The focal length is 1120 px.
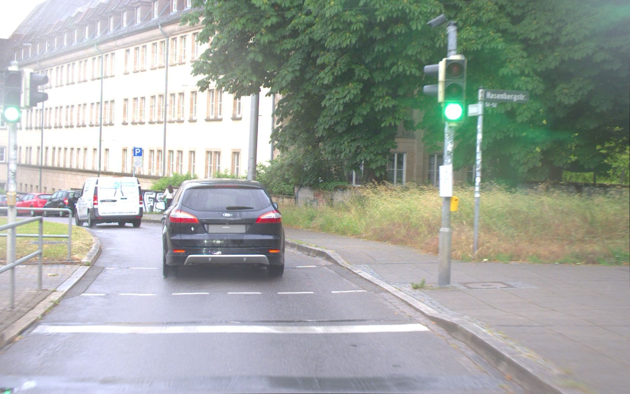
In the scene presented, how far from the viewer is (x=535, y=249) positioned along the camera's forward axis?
19.3 metres

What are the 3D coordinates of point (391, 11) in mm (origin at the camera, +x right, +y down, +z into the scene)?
(2033, -4614, 28881)

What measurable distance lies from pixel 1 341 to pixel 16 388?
1595 mm

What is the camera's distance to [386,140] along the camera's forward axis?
33124 mm

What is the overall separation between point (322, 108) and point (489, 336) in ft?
89.6

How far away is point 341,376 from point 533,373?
1504 millimetres

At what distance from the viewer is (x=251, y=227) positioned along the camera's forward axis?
15.6 m

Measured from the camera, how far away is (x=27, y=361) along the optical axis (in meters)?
9.08

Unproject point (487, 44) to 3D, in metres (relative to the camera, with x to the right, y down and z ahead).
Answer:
(4.57, -3.86, 29.36)

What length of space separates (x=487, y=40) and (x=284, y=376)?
71.5ft

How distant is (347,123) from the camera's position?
33.8m

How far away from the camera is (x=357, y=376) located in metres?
8.82

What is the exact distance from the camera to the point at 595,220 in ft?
65.8

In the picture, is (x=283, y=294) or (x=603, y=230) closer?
(x=283, y=294)

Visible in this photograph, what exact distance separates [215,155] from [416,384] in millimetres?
63229

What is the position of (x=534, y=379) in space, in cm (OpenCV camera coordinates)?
(157, 131, 795)

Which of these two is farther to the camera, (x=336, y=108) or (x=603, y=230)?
(x=336, y=108)

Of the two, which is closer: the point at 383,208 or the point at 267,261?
the point at 267,261

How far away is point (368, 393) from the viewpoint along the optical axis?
26.8 ft

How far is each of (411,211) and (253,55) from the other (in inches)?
559

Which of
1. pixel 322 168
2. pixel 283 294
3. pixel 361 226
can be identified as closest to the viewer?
pixel 283 294

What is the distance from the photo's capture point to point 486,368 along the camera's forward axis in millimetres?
9002

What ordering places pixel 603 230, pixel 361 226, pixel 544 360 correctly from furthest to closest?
pixel 361 226, pixel 603 230, pixel 544 360
